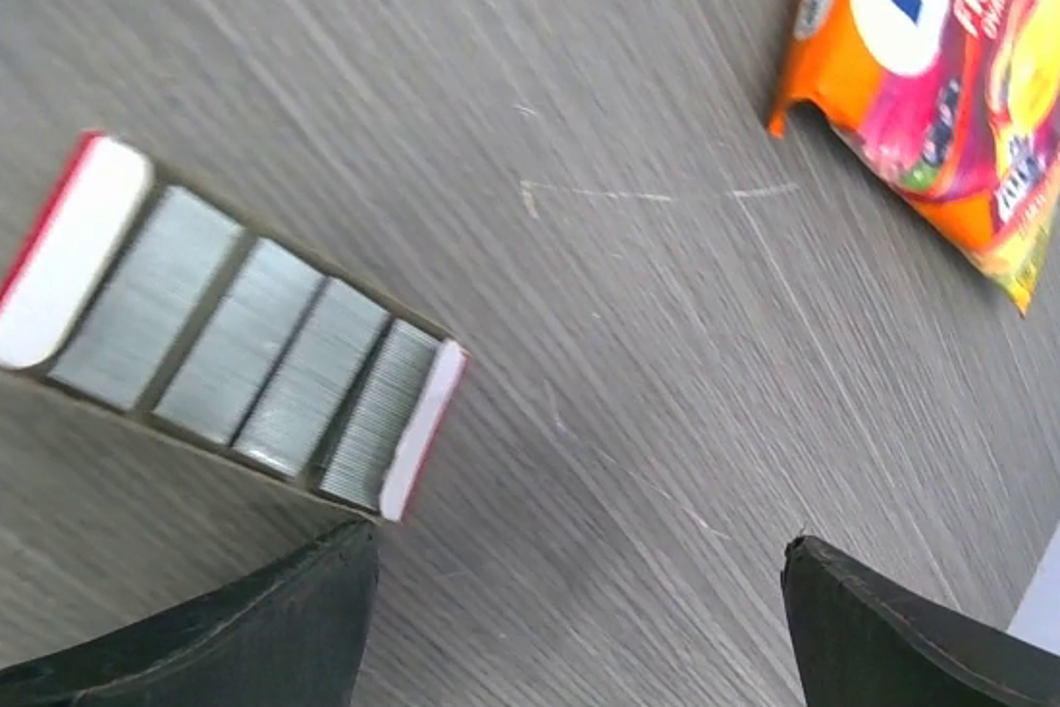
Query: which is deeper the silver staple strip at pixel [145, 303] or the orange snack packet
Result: The orange snack packet
